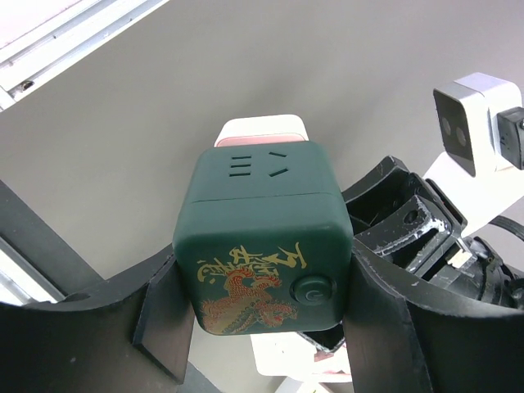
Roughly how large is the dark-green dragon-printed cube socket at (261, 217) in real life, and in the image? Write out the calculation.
Actual size ≈ 7.4 cm
Edge pixels: (258, 145), (267, 332)
Size in the image = sqrt((267 - 258)^2 + (332 - 145)^2) = 187 px
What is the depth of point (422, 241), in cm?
15.2
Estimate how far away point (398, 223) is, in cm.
15.5
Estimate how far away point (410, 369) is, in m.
0.067
